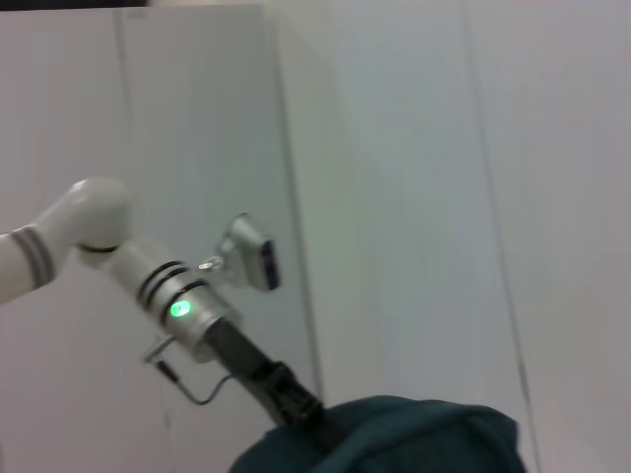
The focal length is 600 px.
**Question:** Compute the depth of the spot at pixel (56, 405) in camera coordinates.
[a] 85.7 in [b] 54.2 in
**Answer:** b

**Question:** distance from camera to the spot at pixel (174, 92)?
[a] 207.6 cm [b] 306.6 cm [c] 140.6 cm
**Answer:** c

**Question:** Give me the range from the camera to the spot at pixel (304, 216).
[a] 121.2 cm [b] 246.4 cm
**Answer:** a

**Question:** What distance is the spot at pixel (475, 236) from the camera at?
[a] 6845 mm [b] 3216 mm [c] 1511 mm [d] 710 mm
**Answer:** d

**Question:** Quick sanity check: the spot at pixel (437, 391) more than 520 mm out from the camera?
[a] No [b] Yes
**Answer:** b

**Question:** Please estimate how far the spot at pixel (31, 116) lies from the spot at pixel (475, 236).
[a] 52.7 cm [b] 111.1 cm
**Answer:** b

